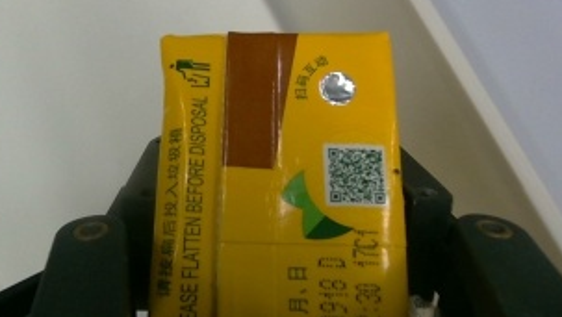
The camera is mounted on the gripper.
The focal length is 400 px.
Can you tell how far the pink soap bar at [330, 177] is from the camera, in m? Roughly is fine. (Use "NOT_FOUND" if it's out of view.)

NOT_FOUND

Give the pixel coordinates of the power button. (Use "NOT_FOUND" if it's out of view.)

NOT_FOUND

